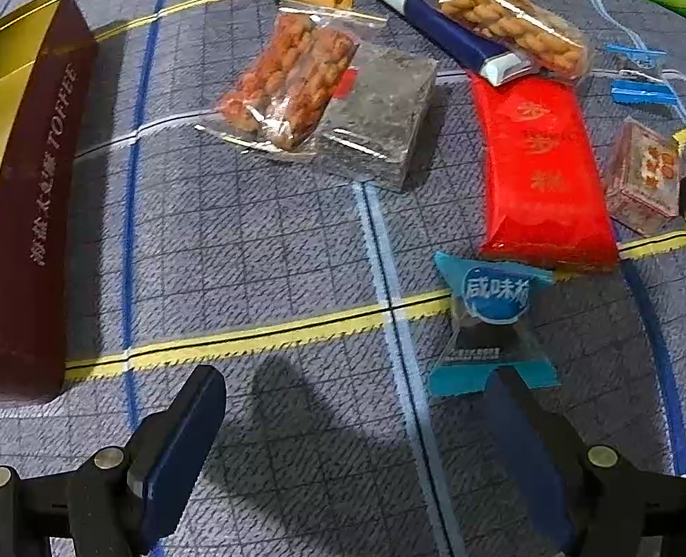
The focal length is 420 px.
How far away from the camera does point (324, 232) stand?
16.3cm

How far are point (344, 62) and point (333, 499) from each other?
173mm

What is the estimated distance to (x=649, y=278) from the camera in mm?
151

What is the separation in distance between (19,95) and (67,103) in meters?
0.042

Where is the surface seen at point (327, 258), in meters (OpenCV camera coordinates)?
(-0.006, -0.008, 0.159)

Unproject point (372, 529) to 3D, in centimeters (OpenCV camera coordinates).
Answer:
(0.9, 8.5, 12.4)

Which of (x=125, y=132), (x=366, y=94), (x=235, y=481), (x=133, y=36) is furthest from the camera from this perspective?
(x=133, y=36)

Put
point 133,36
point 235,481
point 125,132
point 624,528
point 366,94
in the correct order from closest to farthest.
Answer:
point 624,528 → point 235,481 → point 366,94 → point 125,132 → point 133,36

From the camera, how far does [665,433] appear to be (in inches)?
4.99

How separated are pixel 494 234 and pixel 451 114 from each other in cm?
6.8

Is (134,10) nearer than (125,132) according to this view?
No

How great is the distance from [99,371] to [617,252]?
0.215 meters

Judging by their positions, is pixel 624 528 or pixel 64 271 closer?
pixel 624 528

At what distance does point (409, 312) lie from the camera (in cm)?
15.1

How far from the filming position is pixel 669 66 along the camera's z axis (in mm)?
196

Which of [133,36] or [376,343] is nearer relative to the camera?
[376,343]

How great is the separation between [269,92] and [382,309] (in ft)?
0.332

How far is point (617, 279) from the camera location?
0.151 meters

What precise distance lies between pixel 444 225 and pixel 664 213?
0.319ft

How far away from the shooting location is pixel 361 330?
0.149 meters

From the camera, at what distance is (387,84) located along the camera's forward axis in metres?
0.156

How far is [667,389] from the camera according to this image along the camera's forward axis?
133 mm

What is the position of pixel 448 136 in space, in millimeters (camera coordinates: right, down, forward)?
(47, -64, 178)
